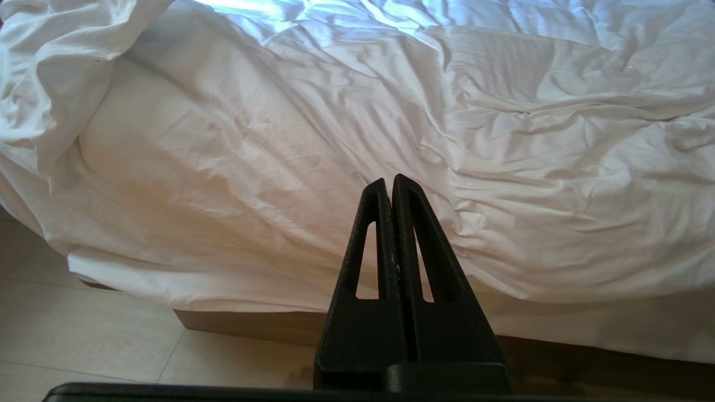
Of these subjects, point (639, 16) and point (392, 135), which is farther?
point (639, 16)

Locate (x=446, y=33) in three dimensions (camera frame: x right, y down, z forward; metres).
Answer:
(0.153, -0.298, 0.622)

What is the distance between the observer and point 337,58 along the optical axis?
0.55 meters

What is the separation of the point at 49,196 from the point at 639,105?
2.678 feet

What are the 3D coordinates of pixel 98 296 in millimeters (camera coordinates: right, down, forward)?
(-659, 227, 937)

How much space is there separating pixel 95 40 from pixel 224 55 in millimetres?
136

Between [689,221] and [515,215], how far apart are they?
0.17 m

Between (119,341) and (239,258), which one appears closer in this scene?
(239,258)

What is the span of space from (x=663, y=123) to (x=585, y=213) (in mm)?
186

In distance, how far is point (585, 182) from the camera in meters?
0.37

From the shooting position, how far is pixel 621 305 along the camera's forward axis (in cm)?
45.5

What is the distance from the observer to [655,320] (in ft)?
1.53

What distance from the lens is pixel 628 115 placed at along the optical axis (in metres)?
0.44

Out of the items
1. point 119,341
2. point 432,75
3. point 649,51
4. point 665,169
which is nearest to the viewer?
point 665,169

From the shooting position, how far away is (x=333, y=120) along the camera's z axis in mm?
429

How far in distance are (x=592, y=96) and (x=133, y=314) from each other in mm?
1032

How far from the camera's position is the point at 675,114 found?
44.4 cm

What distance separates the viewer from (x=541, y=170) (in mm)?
379

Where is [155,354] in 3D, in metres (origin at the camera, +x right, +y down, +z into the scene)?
(-0.457, 0.333, 0.832)

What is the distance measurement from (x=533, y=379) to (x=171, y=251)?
0.75 m

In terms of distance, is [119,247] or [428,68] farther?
[119,247]

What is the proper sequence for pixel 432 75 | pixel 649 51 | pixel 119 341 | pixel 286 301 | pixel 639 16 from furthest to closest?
1. pixel 119 341
2. pixel 639 16
3. pixel 649 51
4. pixel 286 301
5. pixel 432 75

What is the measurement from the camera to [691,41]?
1.984 ft
